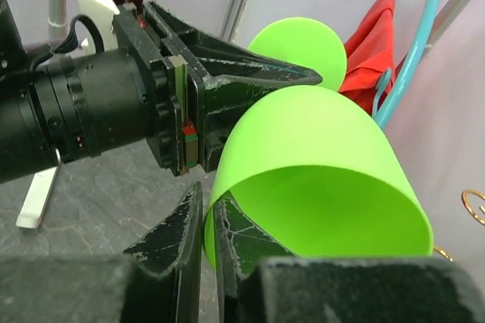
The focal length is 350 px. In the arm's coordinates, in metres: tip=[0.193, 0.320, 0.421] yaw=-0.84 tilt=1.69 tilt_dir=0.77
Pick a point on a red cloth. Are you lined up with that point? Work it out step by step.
Red cloth: pixel (369, 47)
Going straight down, the gripper lands at: (207, 193)
Error right in the picture ≈ 0.212 m
Error up in the picture ≈ 0.302 m
Picture right, in the arm's axes = (cos(yaw), sin(yaw)) = (cos(-0.84), sin(-0.84)) = (0.667, -0.745)
Picture up, in the arm's axes = (-sin(yaw), cos(yaw)) = (0.745, 0.667)
Move = error right * picture right + error up * picture up = 0.212 * (0.667, -0.745) + 0.302 * (0.745, 0.667) = (0.366, 0.043) m
New position = tip + move = (0.193, 0.320) + (0.366, 0.043) = (0.559, 0.363) m
Length of the move = sqrt(0.366^2 + 0.043^2) = 0.369 m
Lined up (within 0.02 m)? 0.369 >= 0.02, so no
